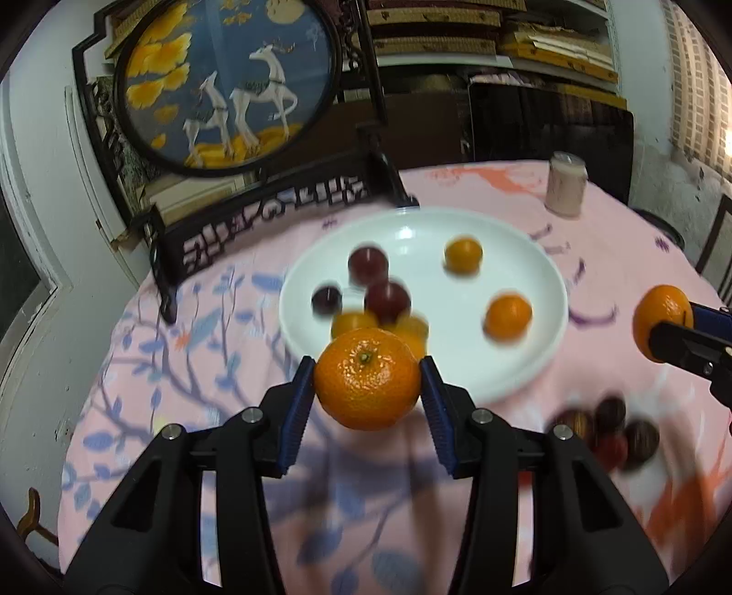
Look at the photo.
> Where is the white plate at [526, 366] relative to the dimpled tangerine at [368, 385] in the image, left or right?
right
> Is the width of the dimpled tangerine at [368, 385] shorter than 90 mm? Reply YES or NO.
YES
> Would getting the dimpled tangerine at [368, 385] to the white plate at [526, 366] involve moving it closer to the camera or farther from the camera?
farther
